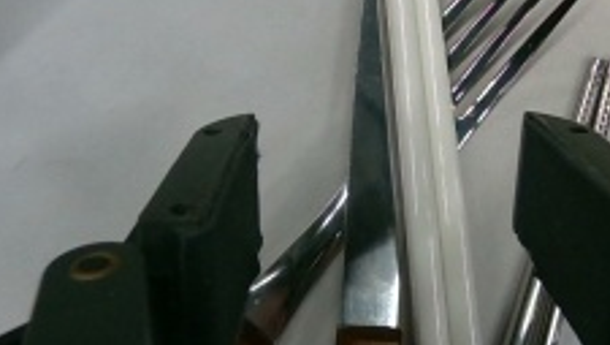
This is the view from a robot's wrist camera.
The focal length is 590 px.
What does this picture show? A robot's dark gripper fingers are open above some cutlery and white sticks lying on a pale surface.
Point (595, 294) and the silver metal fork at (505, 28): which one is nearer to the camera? Point (595, 294).
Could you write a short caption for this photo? An open gripper reaches over a pile of utensils on a pale surface.
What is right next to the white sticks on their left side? A shiny metal knife blade
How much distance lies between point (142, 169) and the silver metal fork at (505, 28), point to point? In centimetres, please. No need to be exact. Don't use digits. Nine centimetres.
